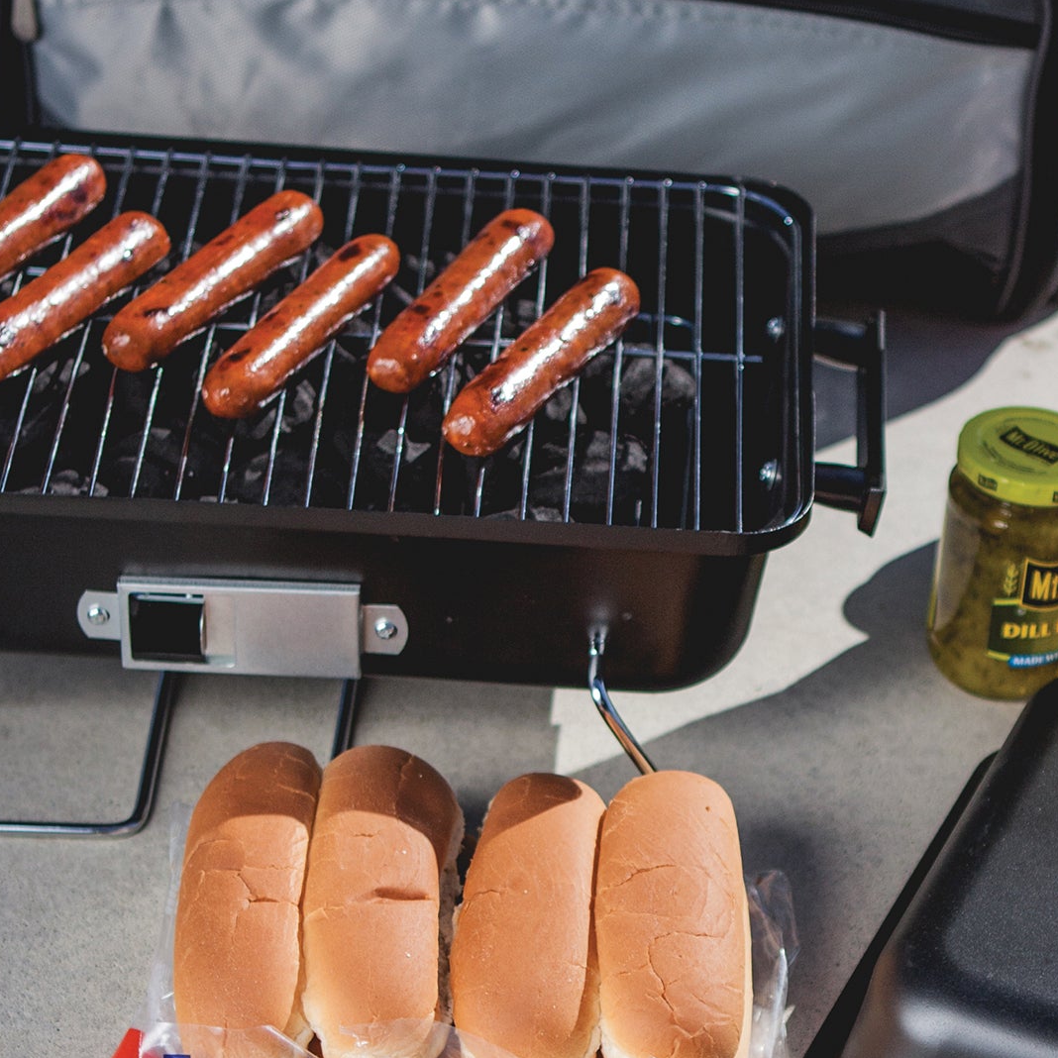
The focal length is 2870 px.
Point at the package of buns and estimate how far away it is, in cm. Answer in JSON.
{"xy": [471, 965], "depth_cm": 91.0}
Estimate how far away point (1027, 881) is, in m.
0.904
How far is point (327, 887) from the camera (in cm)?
92.2
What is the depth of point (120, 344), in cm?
101.8
